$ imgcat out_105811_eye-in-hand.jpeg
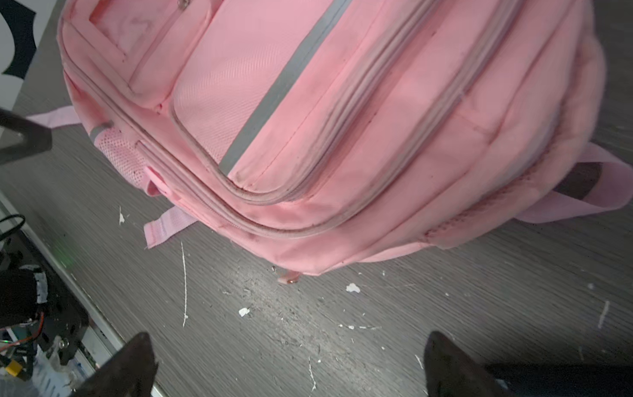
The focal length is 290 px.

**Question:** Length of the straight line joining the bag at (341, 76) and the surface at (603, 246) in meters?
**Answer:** Roughly 0.194 meters in a straight line.

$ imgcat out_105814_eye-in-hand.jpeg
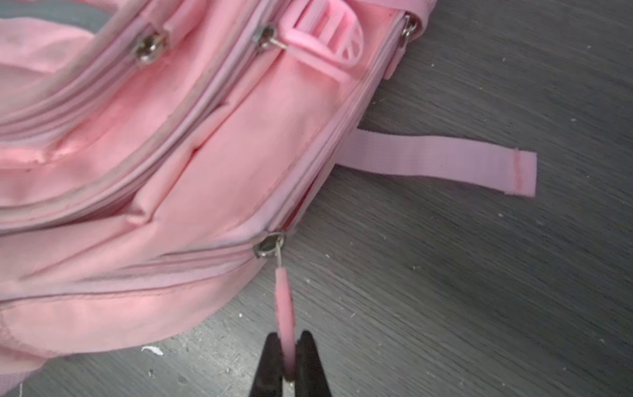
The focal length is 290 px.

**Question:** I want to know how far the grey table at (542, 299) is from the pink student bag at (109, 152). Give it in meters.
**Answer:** I'd say 0.230 meters.

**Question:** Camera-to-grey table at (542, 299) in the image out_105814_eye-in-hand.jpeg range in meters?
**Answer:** It's roughly 0.184 meters from the lens.

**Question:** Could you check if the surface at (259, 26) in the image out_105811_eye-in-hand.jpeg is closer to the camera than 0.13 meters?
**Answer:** Nope

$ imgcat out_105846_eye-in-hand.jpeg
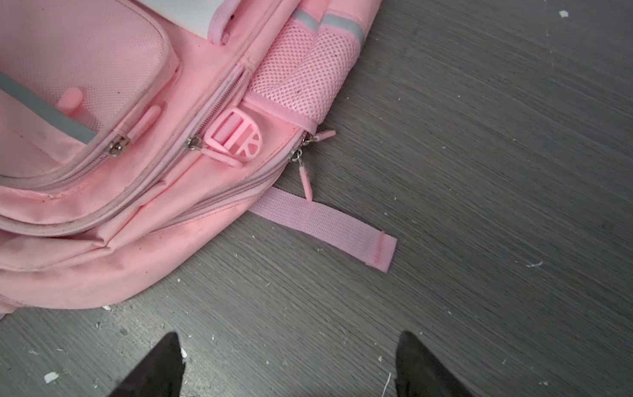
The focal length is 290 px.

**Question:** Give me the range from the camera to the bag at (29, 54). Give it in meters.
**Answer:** Around 0.180 meters.

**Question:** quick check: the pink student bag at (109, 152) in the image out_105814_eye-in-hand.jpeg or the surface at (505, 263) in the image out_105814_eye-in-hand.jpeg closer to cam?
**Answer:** Going with the pink student bag at (109, 152) in the image out_105814_eye-in-hand.jpeg.

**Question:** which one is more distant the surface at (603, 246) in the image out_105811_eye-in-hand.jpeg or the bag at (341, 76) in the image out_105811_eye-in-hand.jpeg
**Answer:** I'd go with the surface at (603, 246) in the image out_105811_eye-in-hand.jpeg.

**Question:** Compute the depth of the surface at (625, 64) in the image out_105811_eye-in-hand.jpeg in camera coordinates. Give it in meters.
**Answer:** Roughly 0.202 meters from the viewpoint.

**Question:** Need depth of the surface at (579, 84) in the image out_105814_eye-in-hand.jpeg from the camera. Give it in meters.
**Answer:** It's about 0.191 meters away.

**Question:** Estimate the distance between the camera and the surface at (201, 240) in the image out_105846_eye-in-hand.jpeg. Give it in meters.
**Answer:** Depth: 0.213 meters.

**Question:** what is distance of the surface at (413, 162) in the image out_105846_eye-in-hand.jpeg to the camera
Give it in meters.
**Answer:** About 0.244 meters.

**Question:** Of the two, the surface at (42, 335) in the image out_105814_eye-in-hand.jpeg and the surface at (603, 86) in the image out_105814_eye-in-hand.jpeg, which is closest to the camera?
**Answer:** The surface at (42, 335) in the image out_105814_eye-in-hand.jpeg sits closer.

